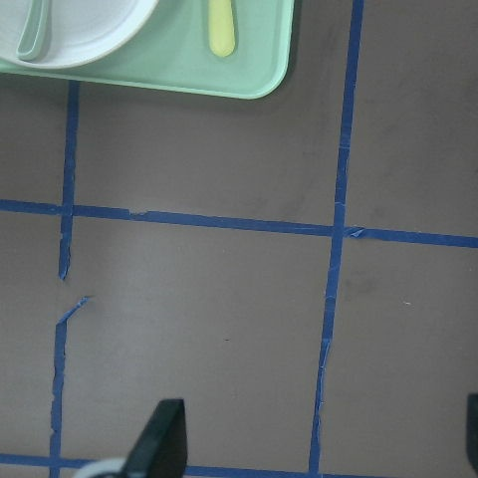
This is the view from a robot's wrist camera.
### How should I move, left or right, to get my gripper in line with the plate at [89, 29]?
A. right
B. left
B

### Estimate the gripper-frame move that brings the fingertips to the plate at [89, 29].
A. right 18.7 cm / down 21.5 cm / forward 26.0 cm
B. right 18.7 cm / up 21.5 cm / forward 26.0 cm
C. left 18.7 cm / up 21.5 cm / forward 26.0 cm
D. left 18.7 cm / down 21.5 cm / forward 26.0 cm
C

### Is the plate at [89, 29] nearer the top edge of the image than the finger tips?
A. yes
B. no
A

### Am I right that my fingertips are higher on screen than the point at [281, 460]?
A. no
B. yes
B

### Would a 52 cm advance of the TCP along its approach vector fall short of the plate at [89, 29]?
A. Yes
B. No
B

